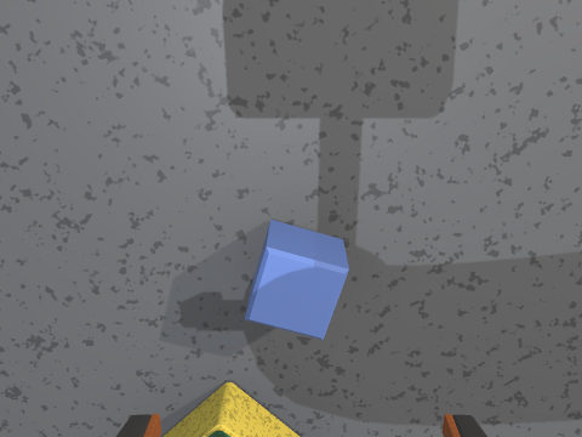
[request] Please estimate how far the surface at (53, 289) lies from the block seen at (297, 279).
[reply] The direct distance between the surface at (53, 289) and the block seen at (297, 279) works out to 11 cm.
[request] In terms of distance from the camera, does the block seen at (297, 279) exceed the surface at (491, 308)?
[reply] nope
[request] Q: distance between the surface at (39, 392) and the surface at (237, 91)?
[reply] distance from the surface at (39, 392) to the surface at (237, 91) is roughly 17 cm
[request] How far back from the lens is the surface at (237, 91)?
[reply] From where the picture was taken, the surface at (237, 91) is about 18 cm away.
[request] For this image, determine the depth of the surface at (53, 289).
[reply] Measured from the camera, the surface at (53, 289) is 21 cm away.
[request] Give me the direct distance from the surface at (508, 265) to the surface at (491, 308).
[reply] The segment joining the surface at (508, 265) and the surface at (491, 308) has a length of 2 cm.
